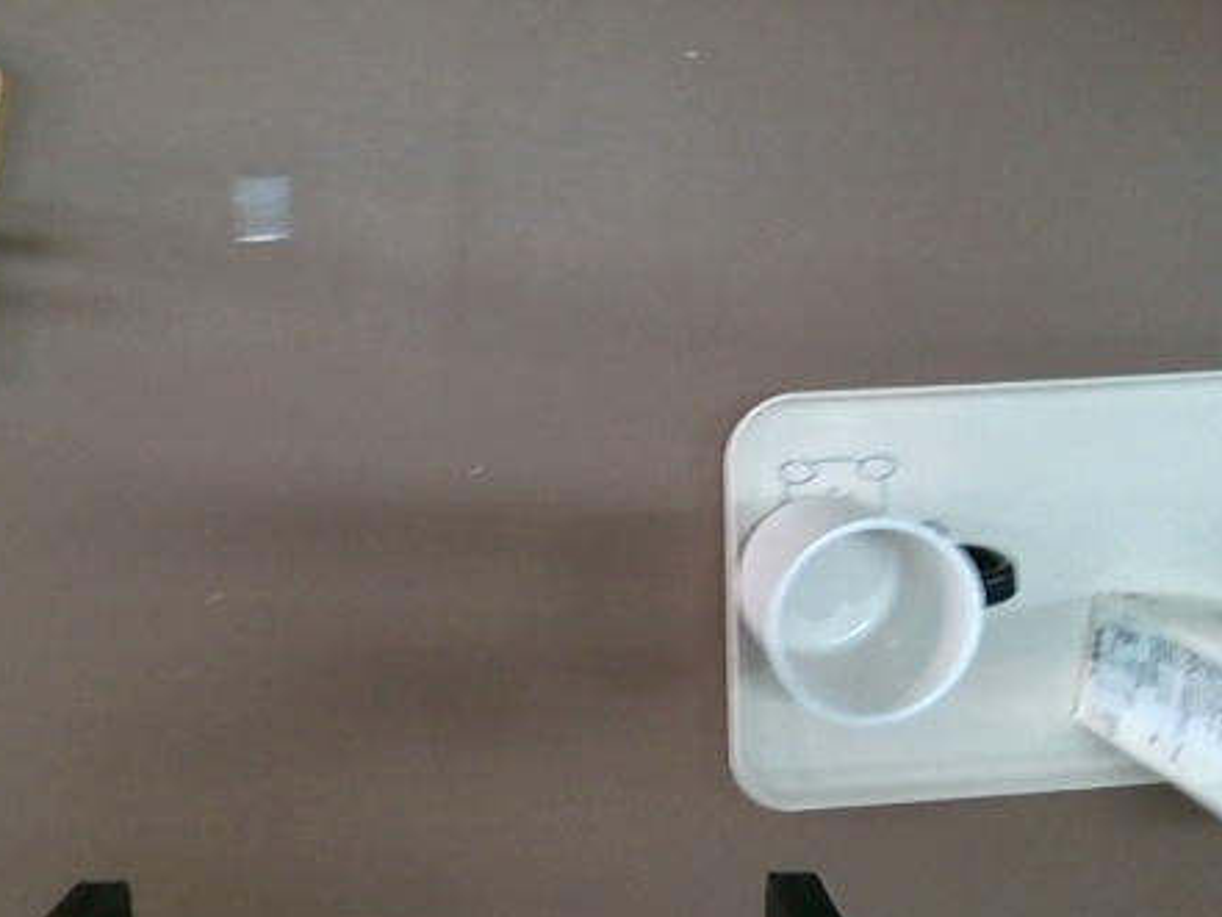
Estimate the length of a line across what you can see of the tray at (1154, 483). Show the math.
Real span ≈ 22.3 cm
Edge pixels: (1011, 382), (1033, 792)
Apparent span = √((1033 - 1011)² + (792 - 382)²) = 411 px
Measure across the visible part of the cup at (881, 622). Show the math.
Real span ≈ 11.6 cm
Edge pixels: (741, 560), (969, 661)
Apparent span = √((969 - 741)² + (661 - 560)²) = 249 px
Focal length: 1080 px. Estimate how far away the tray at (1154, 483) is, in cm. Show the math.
Distance from the camera = focal length × real span / apparent span = 1080 × 22.3 / 411 = 58.6 cm
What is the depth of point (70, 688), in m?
0.545
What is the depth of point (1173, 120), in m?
0.527
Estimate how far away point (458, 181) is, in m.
0.514
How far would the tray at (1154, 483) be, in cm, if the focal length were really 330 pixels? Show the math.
Distance from the camera = focal length × real span / apparent span = 330 × 22.3 / 411 = 17.9 cm
